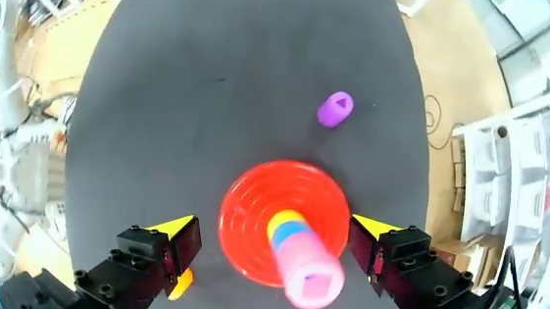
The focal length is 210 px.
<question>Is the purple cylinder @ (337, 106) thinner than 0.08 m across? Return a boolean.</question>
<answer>true</answer>
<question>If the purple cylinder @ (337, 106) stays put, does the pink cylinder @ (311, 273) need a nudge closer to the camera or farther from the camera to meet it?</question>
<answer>farther</answer>
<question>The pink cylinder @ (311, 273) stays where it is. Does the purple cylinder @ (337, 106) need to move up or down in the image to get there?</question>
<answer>down</answer>
